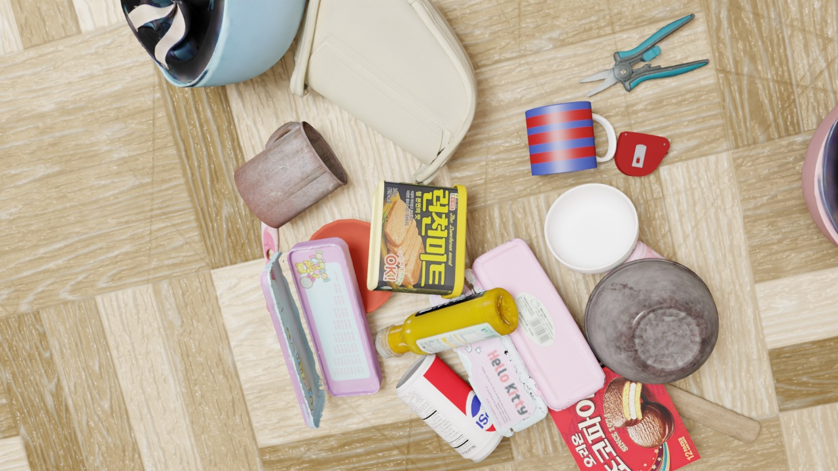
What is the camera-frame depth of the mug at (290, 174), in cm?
73.0
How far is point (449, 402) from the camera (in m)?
0.712
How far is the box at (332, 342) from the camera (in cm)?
70.4
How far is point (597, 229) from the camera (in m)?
0.680
